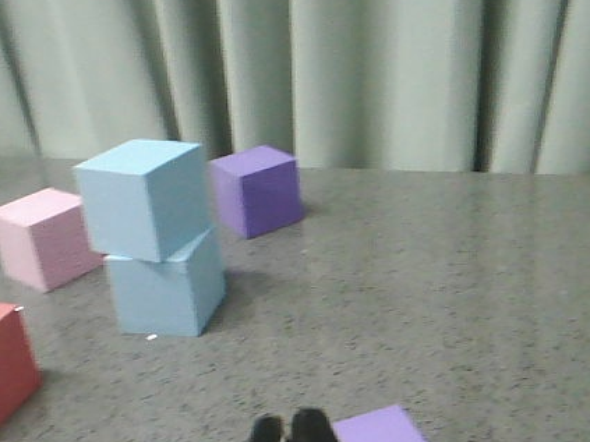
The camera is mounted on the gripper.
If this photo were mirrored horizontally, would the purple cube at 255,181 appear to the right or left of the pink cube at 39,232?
Left.

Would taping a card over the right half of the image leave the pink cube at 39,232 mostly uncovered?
Yes.

